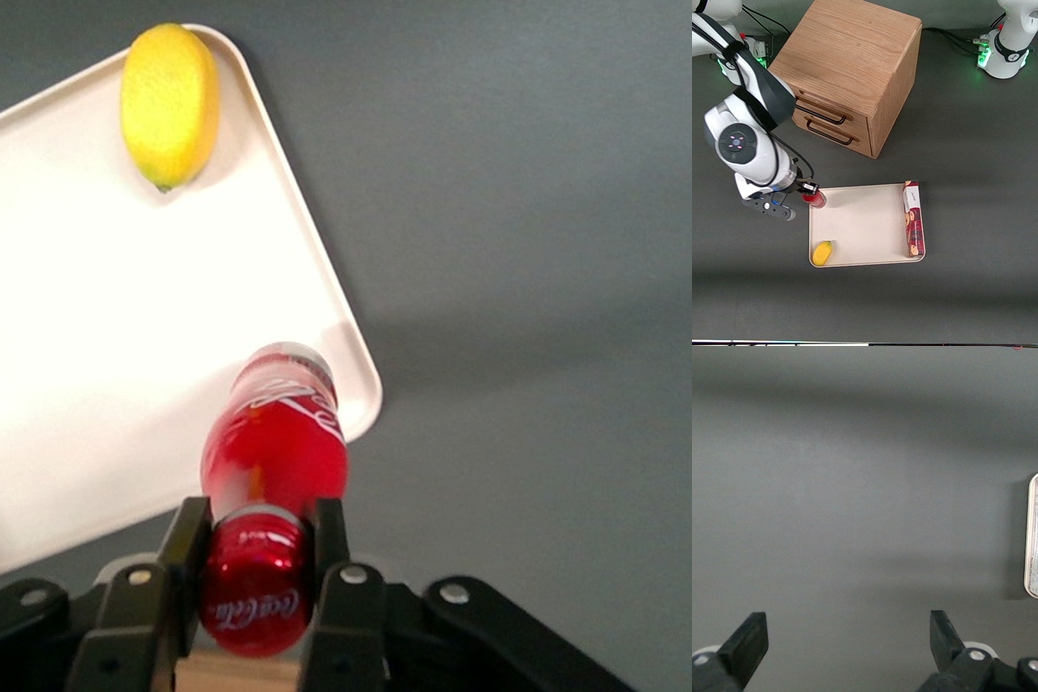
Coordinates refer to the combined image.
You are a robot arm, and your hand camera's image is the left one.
The real width of the yellow lemon at [171, 107] is roughly 0.05 m.
In the depth comparison of the red coke bottle at [271, 448] and the yellow lemon at [171, 107], the closer one is the red coke bottle.
The object referred to as the yellow lemon at [171, 107] is roughly 0.08 m long.
In the real scene, the yellow lemon at [171, 107] and the red coke bottle at [271, 448] are separated by 0.19 m, point to point.
